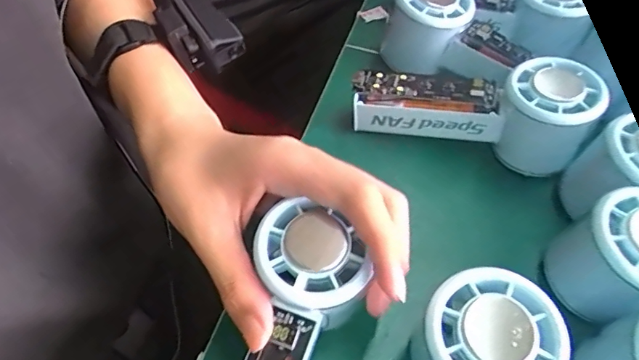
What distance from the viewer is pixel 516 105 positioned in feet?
0.993

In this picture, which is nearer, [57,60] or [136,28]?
[57,60]

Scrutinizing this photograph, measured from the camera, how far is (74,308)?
10.69 inches

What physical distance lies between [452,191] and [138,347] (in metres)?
0.265

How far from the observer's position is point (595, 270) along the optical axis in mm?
245

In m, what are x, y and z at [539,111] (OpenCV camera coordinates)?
(0.134, -0.042, 0.289)

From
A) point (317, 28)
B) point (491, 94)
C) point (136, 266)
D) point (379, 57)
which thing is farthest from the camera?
point (317, 28)

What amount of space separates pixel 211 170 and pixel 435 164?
179mm

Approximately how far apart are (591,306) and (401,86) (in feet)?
0.559

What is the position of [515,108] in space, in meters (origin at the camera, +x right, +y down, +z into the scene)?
(0.124, -0.045, 0.302)

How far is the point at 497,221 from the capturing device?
13.87 inches

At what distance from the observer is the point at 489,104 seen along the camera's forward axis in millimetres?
307

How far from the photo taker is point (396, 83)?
0.323 m

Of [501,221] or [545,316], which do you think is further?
[501,221]

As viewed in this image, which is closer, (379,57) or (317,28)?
(379,57)

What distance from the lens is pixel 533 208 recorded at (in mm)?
332

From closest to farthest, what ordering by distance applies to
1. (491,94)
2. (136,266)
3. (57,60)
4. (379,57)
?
1. (57,60)
2. (491,94)
3. (136,266)
4. (379,57)

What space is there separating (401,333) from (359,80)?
16.9 cm

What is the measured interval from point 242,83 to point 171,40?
1.003 feet

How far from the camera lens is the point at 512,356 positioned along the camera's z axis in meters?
0.192

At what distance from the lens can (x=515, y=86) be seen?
0.305 metres

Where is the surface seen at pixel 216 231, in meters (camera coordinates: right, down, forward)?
(-0.049, 0.025, 0.230)

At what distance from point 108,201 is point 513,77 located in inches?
10.98
